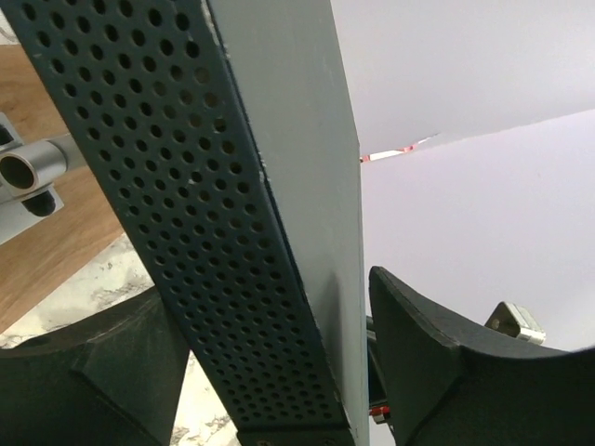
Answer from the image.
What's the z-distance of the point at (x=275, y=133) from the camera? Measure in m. 0.09 meters
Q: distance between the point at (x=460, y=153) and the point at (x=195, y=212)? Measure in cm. 87 centimeters
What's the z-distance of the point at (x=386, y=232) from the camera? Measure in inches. 33 inches
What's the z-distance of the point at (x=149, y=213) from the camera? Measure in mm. 91 millimeters
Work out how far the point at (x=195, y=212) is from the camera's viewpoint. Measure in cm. 9 centimeters
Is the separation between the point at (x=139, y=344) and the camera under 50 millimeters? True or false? False
